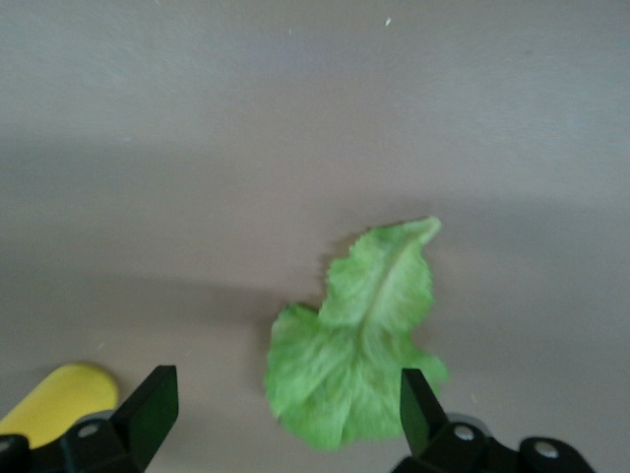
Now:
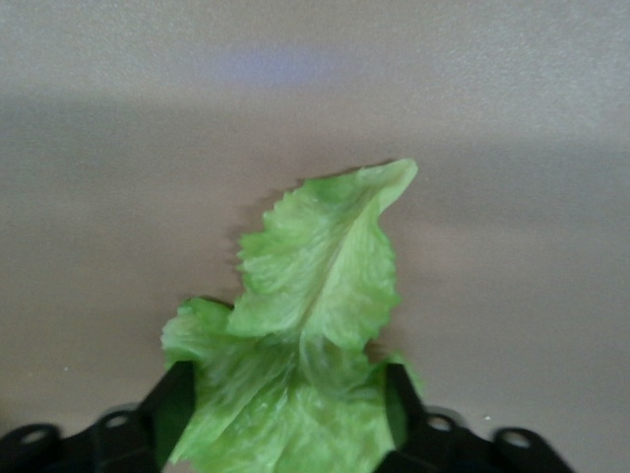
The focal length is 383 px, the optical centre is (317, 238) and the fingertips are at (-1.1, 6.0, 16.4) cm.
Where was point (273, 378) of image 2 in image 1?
[344, 358]
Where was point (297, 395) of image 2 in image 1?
[358, 370]
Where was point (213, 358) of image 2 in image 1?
[305, 343]
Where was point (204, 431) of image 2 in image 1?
[297, 392]
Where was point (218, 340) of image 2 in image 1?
[308, 331]
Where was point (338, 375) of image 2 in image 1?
[389, 353]
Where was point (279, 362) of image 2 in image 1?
[348, 345]
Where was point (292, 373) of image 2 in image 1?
[355, 355]
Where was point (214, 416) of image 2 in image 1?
[303, 384]
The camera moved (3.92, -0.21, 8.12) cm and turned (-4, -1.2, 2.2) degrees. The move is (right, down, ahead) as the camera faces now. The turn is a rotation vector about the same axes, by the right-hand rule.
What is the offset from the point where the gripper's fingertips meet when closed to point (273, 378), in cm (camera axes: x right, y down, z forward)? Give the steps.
Match in image 1: (344, 358)
Lens distortion: small
Corrected for the turn = (344, 358) rotated by (4, 1.2, -2.2) degrees = (355, 328)
Disparity in x = 355 - 273 = 82 px
Pixels from centre = 355 - 317 = 38 px
Depth = (focal length · move right - pixels from centre · move ahead) / disparity = (383 · 3.92 - 38 · 8.12) / 82 = (1501.36 - 308.56) / 82 = 1192.8 / 82 = 14.5 cm
Right of the camera = (x - centre x) · depth / focal length = (273 - 317) · 14.5 / 383 = -1.7 cm
Down from the camera = (y - centre y) · depth / focal length = (378 - 238) · 14.5 / 383 = 5.3 cm
From the fingertips = (right, down, depth) - fingertips = (-1.7, 5.3, 14.5) - (-1.1, 6.0, 16.4) = (-0.6, -0.7, -1.9) cm
Would closing now pinch that exact spot? yes
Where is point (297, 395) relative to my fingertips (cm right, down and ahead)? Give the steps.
Match in image 1: (358, 370)
Lens distortion: small
Corrected for the turn = (358, 370) rotated by (4, 1.2, -2.2) degrees = (370, 339)
Disparity in x = 370 - 297 = 73 px
Pixels from centre = 370 - 317 = 53 px
Depth = (focal length · move right - pixels from centre · move ahead) / disparity = (383 · 3.92 - 53 · 8.12) / 73 = (1501.36 - 430.36) / 73 = 1071 / 73 = 14.7 cm
Right of the camera = (x - centre x) · depth / focal length = (297 - 317) · 14.7 / 383 = -0.8 cm
Down from the camera = (y - centre y) · depth / focal length = (395 - 238) · 14.7 / 383 = 6.0 cm
From the fingertips = (right, down, depth) - fingertips = (-0.8, 6.0, 14.7) - (-1.1, 6.0, 16.4) = (0.3, 0.0, -1.7) cm
Would closing now pinch that exact spot? yes
